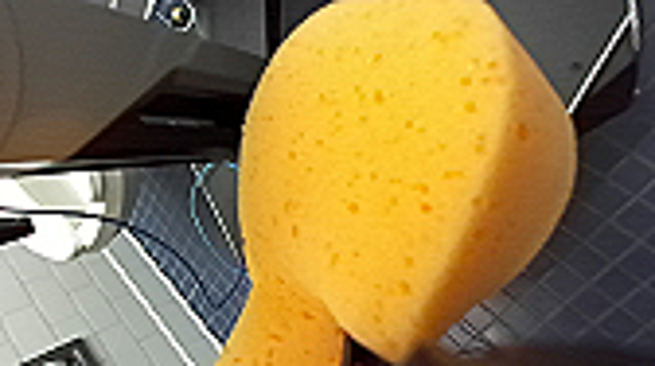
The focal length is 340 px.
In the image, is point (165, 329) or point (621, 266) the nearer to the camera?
point (621, 266)

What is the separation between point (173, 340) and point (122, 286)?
0.247 meters

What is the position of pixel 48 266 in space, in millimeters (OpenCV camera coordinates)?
(-818, 245, 1025)

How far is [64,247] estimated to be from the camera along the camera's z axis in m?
0.623

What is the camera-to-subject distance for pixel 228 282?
3.365 ft

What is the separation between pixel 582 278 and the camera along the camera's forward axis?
1.946 feet

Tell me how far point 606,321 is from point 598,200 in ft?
0.702

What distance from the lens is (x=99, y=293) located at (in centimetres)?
102.9

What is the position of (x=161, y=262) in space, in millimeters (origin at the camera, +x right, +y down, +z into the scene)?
(-543, 267, 1180)

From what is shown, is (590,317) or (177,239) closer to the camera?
(590,317)

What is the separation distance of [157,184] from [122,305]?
0.388m

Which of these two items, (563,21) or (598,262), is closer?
(563,21)

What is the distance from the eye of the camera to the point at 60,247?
0.629 metres

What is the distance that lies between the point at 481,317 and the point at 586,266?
0.210 metres

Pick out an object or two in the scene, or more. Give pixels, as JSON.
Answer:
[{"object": "sponge", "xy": [399, 177]}]

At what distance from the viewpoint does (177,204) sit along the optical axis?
1094 millimetres

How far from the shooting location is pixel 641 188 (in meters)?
0.536

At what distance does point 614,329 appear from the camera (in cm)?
58.1
